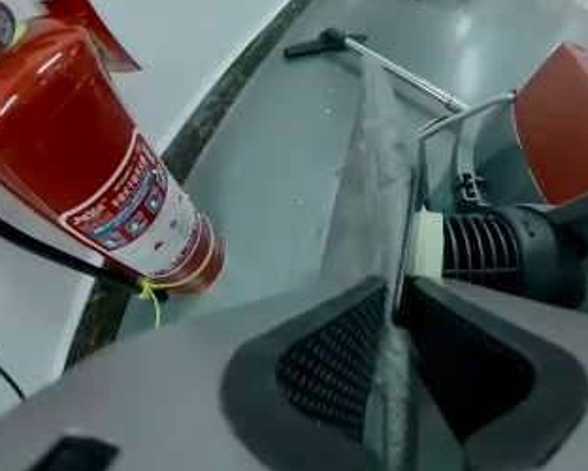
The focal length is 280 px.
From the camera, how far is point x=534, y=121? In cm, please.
12.7 centimetres
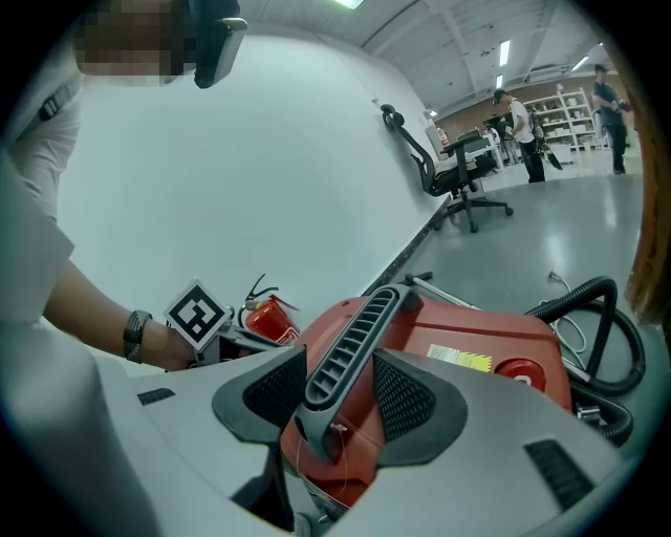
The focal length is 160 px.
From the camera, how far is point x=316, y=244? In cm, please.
70.7 centimetres
